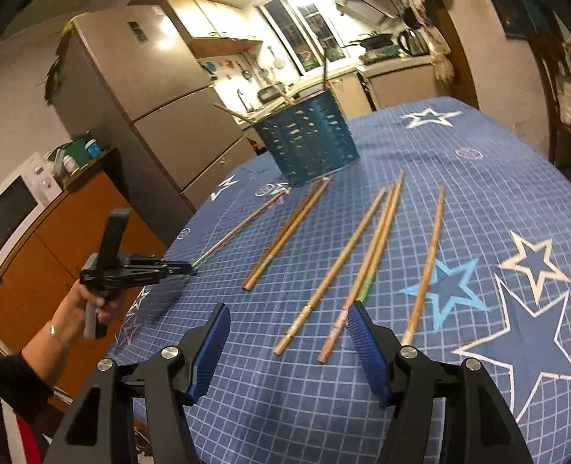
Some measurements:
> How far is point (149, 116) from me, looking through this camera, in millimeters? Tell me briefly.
Approximately 730 mm.
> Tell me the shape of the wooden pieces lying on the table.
They are long, thin and straight, like sticks.
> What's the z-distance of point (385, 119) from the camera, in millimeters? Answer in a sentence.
The depth is 500 mm.
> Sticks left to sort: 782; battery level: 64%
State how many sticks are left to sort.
782 sticks
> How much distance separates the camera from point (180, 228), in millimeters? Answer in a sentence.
Its depth is about 1008 mm.
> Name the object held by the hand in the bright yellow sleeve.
The sleeve is black, not yellow; the hand holds a black device.
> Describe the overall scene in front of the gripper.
Several wooden sticks lie on a blue table covering with a grid and star pattern, and a dark teal basket stands at the far end. A hand on the left holds a black device, with kitchen cabinets and a counter in the background. The view is tilted, and dark gripper fingers show along the bottom.
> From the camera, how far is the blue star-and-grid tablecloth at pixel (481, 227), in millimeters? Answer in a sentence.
I'd say 169 mm.
